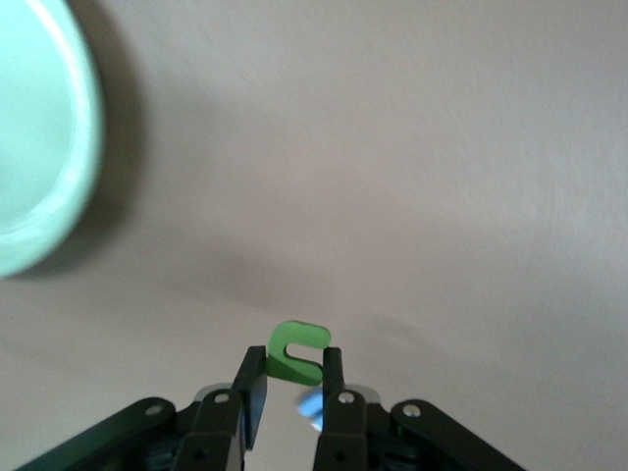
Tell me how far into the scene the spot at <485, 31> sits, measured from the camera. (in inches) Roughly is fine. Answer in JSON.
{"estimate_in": 7}

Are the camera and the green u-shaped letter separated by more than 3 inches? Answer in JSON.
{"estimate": true}

